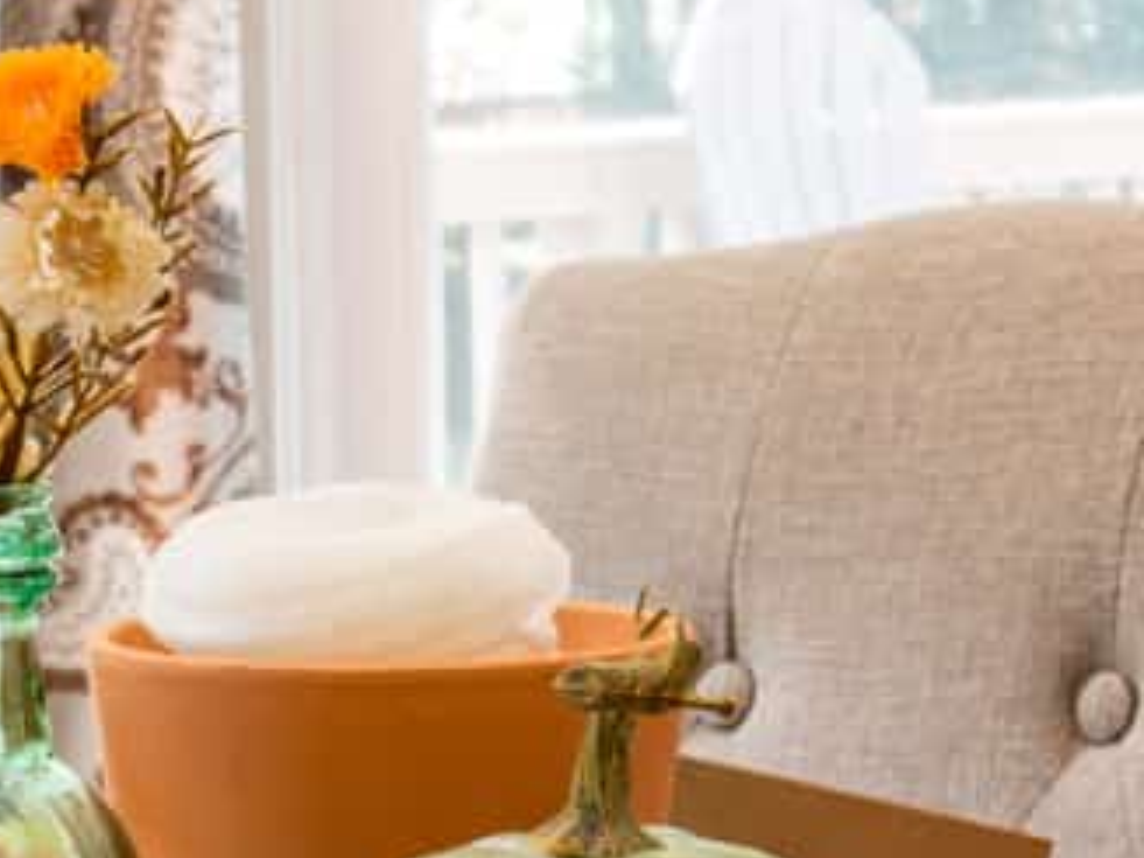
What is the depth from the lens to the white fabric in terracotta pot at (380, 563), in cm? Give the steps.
Edges: (140, 576), (572, 573)
Real size across the view ≈ 8.5 cm
Apparent size = √((572 − 140)² + (576 − 573)²) = 432 px
Focal length ≈ 8070 px
Distance from the camera = focal length × real size ÷ apparent size = 8070 × 8.5 ÷ 432 = 158.8 cm
